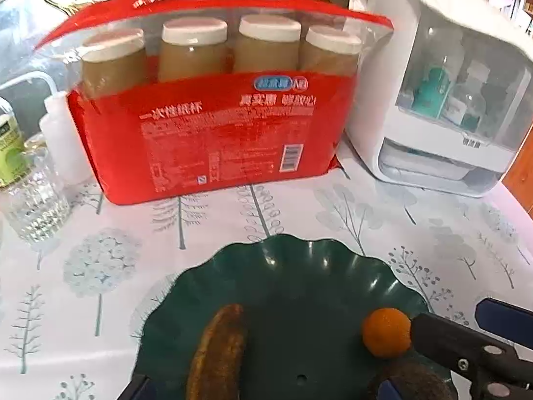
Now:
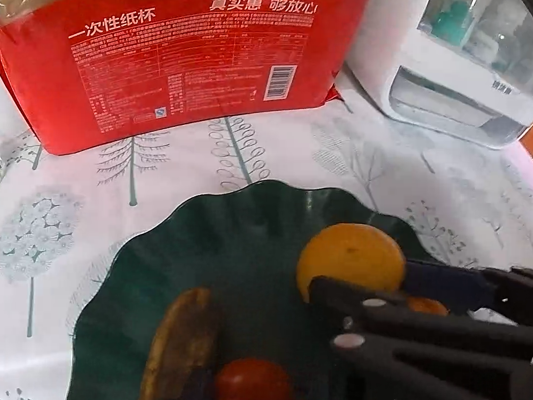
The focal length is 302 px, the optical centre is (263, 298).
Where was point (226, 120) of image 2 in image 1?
[251, 187]
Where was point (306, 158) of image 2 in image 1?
[311, 218]
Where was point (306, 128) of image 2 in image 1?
[311, 194]
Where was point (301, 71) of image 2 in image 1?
[306, 149]
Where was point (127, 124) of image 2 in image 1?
[176, 187]
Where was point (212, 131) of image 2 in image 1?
[240, 196]
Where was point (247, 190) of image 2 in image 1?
[267, 241]
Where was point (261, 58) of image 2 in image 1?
[276, 140]
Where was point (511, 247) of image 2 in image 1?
[484, 279]
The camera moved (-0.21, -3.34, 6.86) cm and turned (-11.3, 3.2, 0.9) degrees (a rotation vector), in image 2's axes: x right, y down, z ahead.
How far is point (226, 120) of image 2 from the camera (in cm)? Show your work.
Same point in image 1: (251, 187)
Lens distortion: too large to triangulate
Depth ~ 23.0 cm
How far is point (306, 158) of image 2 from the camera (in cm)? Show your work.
Same point in image 1: (311, 218)
Lens distortion: too large to triangulate
Depth ~ 22.1 cm
